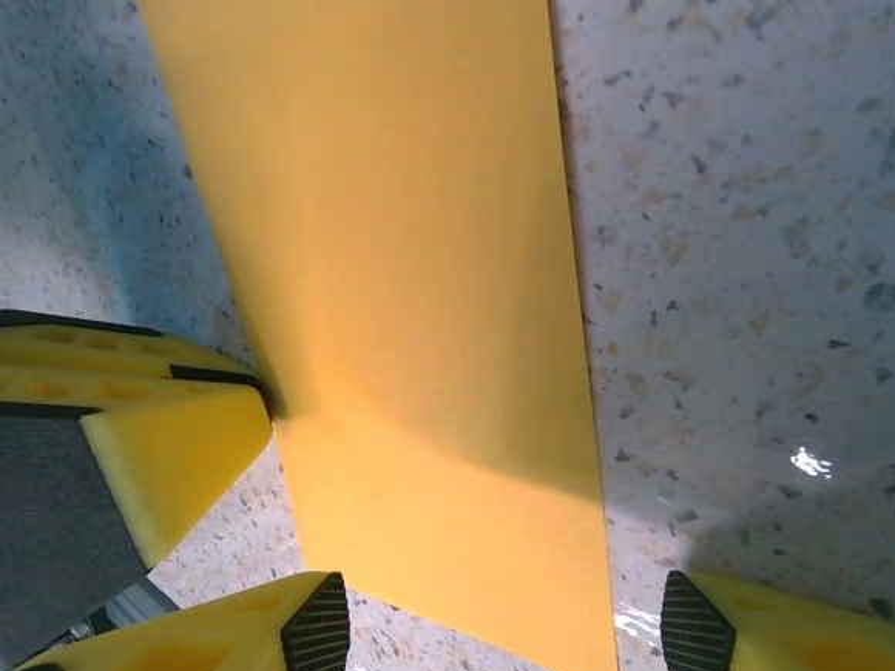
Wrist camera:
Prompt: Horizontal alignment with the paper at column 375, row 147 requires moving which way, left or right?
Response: Left.

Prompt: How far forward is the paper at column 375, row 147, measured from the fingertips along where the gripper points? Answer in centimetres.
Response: That'd be 4.2 centimetres.

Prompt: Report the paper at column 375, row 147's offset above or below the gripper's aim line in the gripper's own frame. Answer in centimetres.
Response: You'd move 6.2 centimetres up.

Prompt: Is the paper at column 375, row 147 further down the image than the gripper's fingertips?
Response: No.

